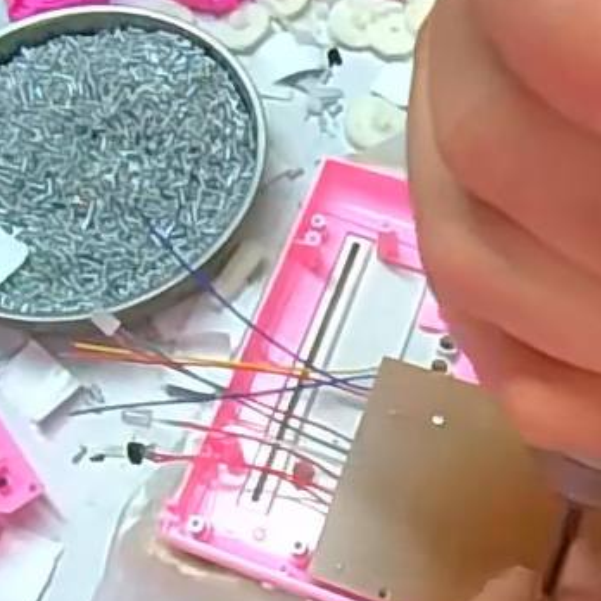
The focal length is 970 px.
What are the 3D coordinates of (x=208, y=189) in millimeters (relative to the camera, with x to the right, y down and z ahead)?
(-34, -41, 358)

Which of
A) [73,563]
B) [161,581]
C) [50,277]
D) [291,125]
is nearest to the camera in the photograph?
[161,581]

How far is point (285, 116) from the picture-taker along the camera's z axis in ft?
1.249

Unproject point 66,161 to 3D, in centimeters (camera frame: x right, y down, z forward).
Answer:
(-8.9, -5.3, 36.5)

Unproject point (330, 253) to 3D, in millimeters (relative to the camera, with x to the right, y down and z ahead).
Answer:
(10, -15, 312)

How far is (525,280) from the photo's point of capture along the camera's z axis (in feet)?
0.387

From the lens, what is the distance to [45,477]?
31.9cm

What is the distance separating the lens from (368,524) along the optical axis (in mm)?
269

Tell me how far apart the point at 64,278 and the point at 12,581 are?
103 mm

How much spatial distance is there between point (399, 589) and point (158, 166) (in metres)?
0.180

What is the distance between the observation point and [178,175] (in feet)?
1.180

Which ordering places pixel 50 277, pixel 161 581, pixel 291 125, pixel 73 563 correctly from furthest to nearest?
pixel 291 125
pixel 50 277
pixel 73 563
pixel 161 581

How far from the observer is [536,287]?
0.118 meters

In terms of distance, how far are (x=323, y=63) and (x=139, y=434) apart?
0.168 m

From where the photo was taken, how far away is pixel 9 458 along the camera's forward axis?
310 mm

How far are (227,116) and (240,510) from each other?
6.03 inches

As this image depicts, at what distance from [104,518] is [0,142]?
0.487 feet

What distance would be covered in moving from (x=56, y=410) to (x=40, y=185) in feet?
0.292

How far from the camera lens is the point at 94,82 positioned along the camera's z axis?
0.372 m

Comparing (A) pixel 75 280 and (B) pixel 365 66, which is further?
(B) pixel 365 66

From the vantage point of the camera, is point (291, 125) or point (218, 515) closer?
point (218, 515)

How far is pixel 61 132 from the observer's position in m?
0.367
